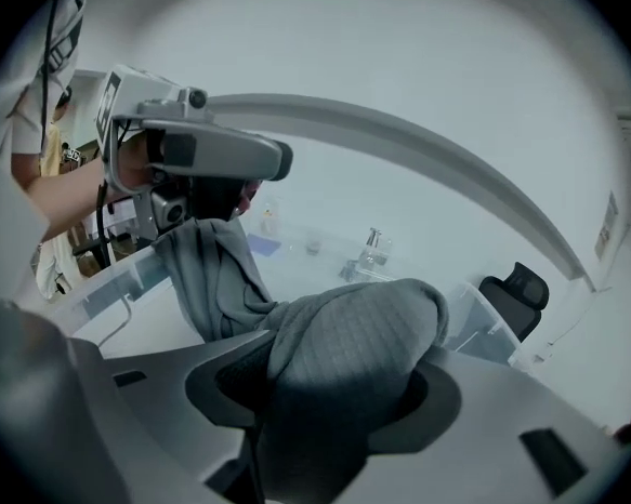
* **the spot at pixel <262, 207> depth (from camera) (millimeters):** 953
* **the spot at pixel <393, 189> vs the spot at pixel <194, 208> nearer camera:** spot at pixel <194, 208>
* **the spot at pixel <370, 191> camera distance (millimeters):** 779
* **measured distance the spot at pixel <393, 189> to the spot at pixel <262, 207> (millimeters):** 741
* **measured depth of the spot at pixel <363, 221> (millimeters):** 846
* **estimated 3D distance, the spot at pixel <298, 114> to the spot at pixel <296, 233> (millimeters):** 633
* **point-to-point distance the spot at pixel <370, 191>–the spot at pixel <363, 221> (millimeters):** 157
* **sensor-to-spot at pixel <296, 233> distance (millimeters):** 847
